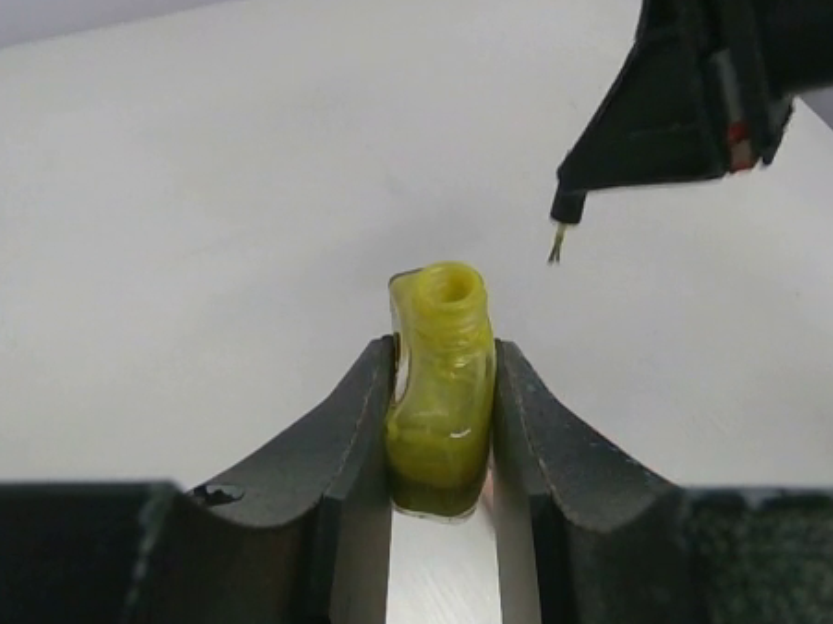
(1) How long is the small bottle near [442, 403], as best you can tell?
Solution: 0.045 m.
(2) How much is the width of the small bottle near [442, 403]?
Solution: 0.016 m.
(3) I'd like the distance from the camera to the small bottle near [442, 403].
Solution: 0.116 m.
